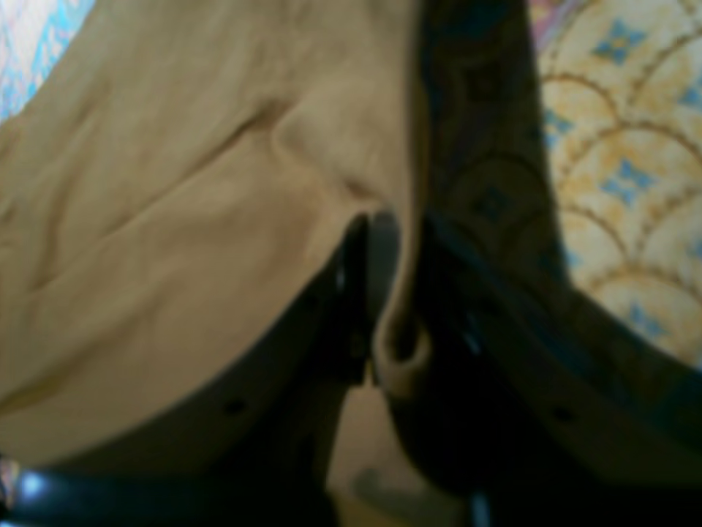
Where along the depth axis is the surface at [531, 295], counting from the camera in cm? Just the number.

12.0

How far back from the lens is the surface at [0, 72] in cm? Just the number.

45.9

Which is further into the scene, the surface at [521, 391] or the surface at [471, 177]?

surface at [471, 177]

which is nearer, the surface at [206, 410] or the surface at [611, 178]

surface at [206, 410]

